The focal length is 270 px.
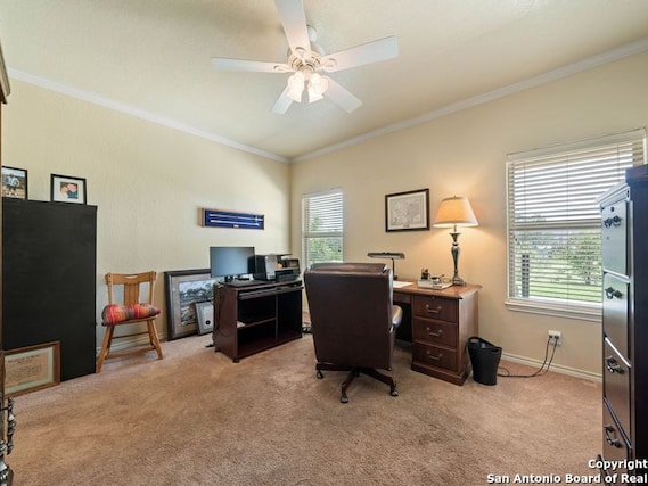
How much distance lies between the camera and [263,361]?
8.81ft

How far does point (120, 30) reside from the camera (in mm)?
1902

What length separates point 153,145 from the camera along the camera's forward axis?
3.17m

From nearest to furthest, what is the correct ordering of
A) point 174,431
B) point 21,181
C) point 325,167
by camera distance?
point 174,431
point 21,181
point 325,167

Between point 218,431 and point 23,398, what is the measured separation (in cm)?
160

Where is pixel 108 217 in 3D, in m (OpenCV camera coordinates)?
(-2.30, -0.27, 2.84)

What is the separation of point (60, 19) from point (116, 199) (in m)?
1.59

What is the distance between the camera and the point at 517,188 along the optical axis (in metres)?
2.61

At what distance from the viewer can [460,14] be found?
1788 millimetres

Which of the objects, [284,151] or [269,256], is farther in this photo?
[284,151]

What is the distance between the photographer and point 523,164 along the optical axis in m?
2.59

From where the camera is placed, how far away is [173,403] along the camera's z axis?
1.96 meters

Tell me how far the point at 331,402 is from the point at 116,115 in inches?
141

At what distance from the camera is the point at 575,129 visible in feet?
7.63

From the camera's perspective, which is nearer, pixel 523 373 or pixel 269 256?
pixel 523 373

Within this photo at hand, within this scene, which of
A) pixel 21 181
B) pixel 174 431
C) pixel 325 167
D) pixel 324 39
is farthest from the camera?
pixel 325 167

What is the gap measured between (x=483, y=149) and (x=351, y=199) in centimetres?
170

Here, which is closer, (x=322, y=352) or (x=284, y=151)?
(x=322, y=352)

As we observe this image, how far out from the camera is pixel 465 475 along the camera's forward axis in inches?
54.2

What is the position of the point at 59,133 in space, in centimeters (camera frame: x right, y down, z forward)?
(-255, -105, 256)

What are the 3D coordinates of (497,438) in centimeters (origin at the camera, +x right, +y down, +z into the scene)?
(103, 117, 163)

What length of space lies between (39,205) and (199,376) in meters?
1.91

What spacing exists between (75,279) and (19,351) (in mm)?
606
